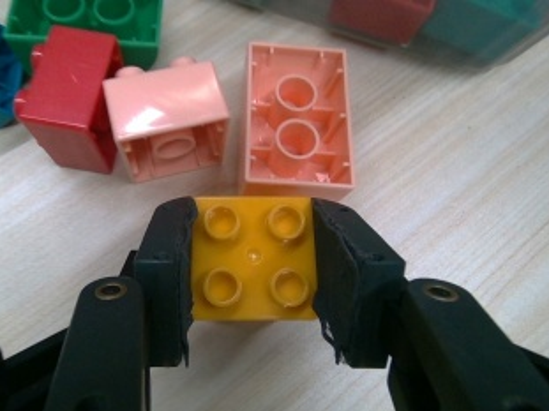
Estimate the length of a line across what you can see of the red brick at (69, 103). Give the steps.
Physical size ≈ 4.3 cm
Edge pixels: (59, 164), (82, 28)
Size in the image = √((82 − 59)² + (164 − 28)²) = 138 px
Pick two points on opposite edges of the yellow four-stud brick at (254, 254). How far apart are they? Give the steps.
Physical size ≈ 2.9 cm
Edge pixels: (254, 198), (254, 320)
Size in the image = 320 − 198 = 122 px
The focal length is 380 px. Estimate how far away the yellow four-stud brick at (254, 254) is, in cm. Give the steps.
Distance from the camera = focal length × physical size ÷ size in the image = 380 × 2.9 ÷ 122 = 9.0 cm
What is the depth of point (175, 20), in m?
0.152
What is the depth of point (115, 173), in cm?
13.2
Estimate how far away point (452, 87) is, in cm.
15.0
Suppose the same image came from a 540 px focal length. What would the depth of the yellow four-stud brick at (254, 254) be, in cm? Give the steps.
Distance from the camera = focal length × physical size ÷ size in the image = 540 × 2.9 ÷ 122 = 12.8 cm
